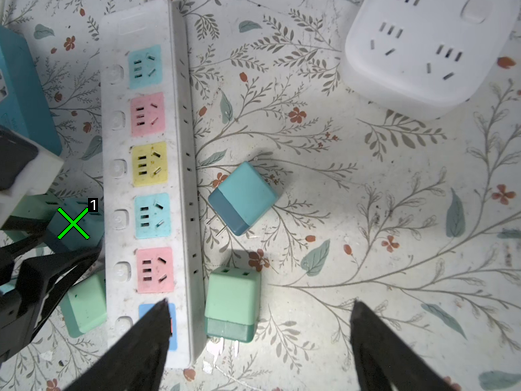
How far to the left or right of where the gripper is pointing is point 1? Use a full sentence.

With respect to the gripper tips, the lateral displacement of point 1 is 17.4 cm left.

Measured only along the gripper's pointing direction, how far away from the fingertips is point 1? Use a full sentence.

The fingertips would draw level with point 1 after a forward move of 11.4 cm.

